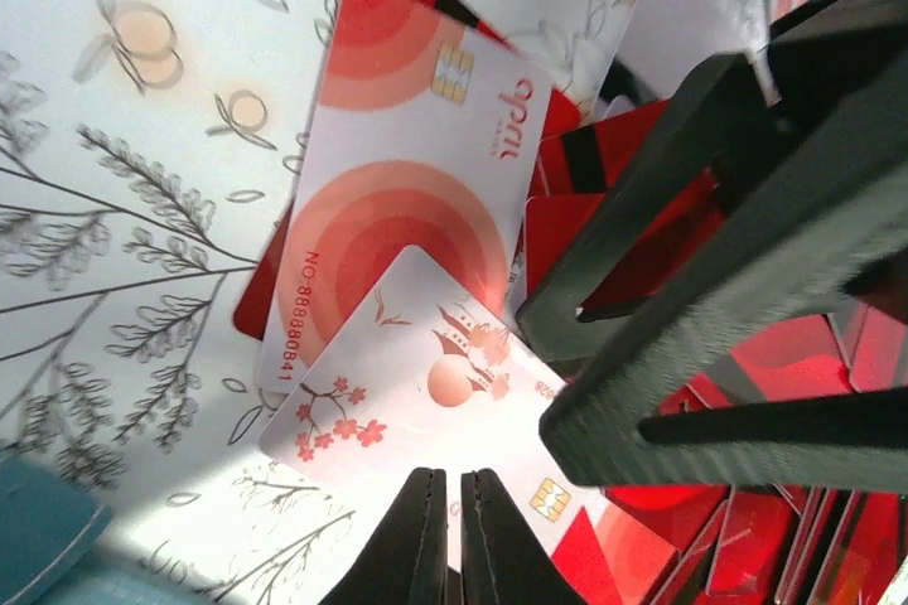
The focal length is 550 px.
<question>How far would the fingers have to move in a straight line to touch the pale VIP card seen at <430, 110>?</question>
<answer>about 8.0 cm</answer>
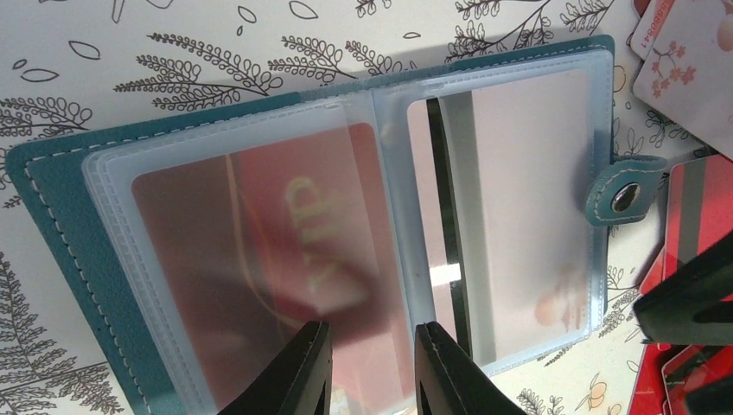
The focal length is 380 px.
<question>How far would the fingers have to move in a straight line to touch the pale VIP card seen at <650, 28>?</question>
<answer>about 13.5 cm</answer>
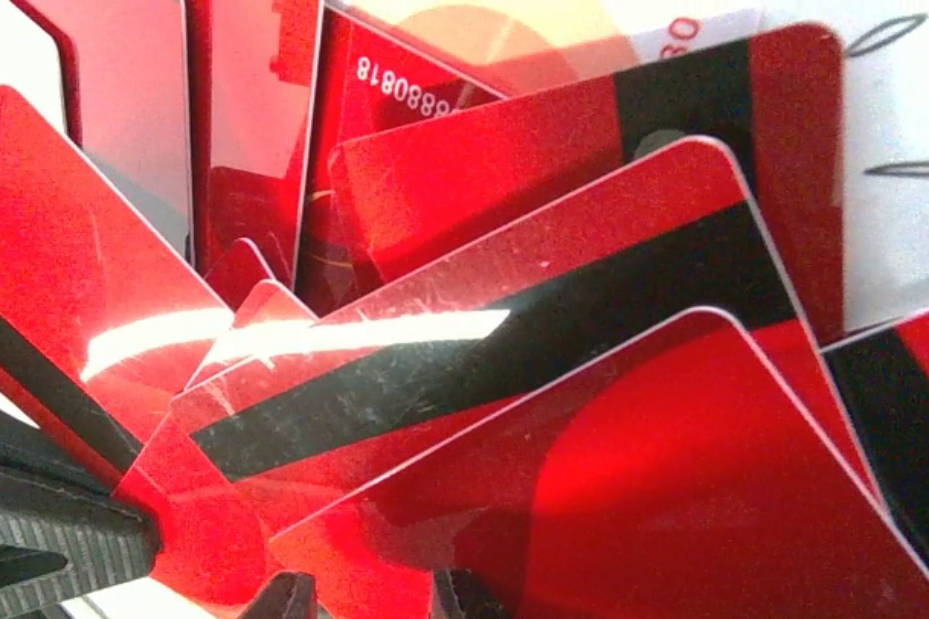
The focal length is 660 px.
<question>How far would the fingers have to move in a straight line to touch the red credit card seen at <41, 278>?</question>
<answer>about 7.7 cm</answer>
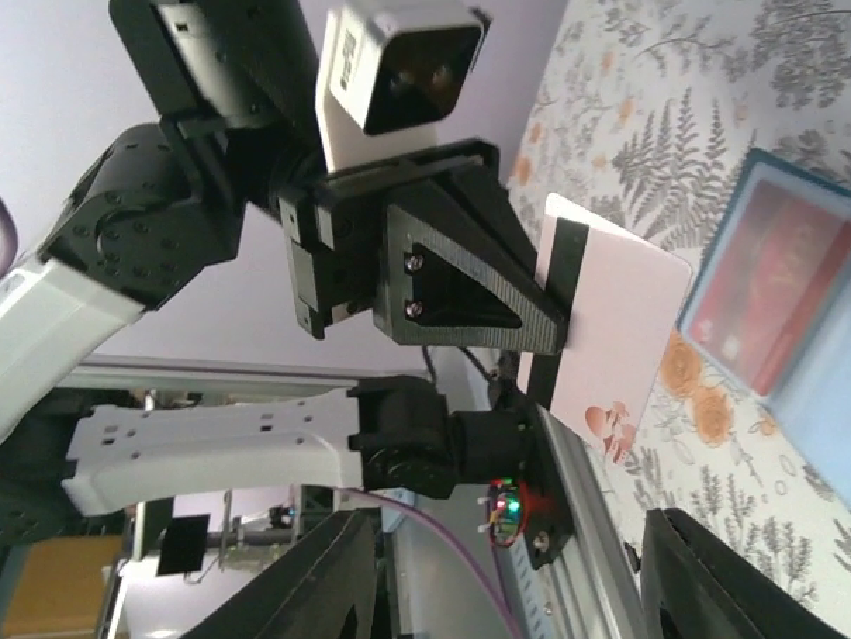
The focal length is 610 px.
<question>How far would the fingers have to move in a straight line to touch the pale VIP card seen at <618, 282>?</question>
<answer>about 10.8 cm</answer>
